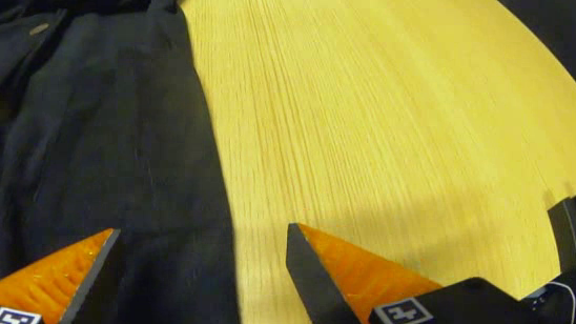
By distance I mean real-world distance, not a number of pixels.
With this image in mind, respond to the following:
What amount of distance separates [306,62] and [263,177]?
0.126 m

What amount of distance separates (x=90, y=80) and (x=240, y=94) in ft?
0.375

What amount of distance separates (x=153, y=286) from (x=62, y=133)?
5.12 inches

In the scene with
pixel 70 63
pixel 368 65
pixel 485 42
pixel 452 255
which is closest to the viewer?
pixel 452 255

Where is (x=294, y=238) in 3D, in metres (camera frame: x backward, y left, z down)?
(-0.153, -0.004, 0.038)

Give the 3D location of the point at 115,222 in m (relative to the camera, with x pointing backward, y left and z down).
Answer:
(-0.168, 0.090, 0.040)

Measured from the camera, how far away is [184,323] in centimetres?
14.7

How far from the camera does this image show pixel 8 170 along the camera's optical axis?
161mm

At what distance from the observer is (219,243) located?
0.175 m

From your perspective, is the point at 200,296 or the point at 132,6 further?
the point at 132,6

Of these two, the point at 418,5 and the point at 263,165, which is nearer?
the point at 263,165

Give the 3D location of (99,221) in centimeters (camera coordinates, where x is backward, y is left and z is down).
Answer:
(-16.6, 9.9, 4.0)

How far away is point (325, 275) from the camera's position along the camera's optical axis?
11.8 cm

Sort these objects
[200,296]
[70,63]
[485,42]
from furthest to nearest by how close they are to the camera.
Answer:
[485,42], [70,63], [200,296]

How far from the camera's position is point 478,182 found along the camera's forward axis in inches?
8.75

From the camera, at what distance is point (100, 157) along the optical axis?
0.188 metres

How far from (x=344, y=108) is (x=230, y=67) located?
95mm

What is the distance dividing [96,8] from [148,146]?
21.6 centimetres

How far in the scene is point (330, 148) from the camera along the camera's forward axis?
0.223m

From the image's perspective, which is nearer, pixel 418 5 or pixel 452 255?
pixel 452 255

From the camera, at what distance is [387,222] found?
0.196 m

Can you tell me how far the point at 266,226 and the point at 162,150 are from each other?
0.081 meters

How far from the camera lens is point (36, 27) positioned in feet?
0.843
